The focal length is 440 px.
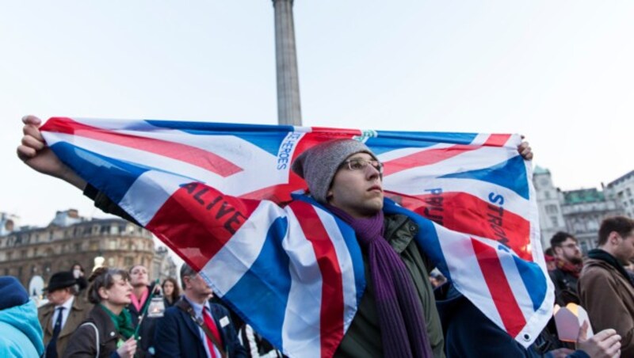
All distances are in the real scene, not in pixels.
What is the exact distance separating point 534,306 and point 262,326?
1466 millimetres

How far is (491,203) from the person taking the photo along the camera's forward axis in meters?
3.09

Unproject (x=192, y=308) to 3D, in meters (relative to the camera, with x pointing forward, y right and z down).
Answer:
(4.39, -1.25, 1.29)

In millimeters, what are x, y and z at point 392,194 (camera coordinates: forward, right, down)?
(3131, 539, 110)

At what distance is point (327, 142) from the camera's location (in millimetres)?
2529

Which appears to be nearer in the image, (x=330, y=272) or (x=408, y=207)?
(x=330, y=272)

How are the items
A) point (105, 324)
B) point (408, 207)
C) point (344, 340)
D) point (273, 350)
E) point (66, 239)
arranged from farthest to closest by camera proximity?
1. point (66, 239)
2. point (273, 350)
3. point (105, 324)
4. point (408, 207)
5. point (344, 340)

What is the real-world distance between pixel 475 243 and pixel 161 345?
3.13 m

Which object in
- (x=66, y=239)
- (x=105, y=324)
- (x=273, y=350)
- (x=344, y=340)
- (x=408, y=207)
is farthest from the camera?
(x=66, y=239)

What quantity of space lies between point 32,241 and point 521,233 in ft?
296

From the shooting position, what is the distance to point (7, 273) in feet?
238

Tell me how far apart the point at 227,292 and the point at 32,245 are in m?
89.5

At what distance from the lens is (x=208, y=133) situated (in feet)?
8.98

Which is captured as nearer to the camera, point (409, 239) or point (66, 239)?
point (409, 239)

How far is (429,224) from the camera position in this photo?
235 centimetres

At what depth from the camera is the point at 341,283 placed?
6.43 feet

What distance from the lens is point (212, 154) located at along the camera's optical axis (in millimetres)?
2656

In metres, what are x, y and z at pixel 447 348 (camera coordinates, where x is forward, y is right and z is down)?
(2.46, 0.73, 0.95)

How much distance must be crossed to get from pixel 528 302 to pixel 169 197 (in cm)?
194

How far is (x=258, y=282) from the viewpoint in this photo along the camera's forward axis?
6.57 feet

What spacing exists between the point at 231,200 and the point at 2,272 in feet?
303

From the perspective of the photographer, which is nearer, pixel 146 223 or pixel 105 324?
pixel 146 223

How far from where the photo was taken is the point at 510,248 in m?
2.76
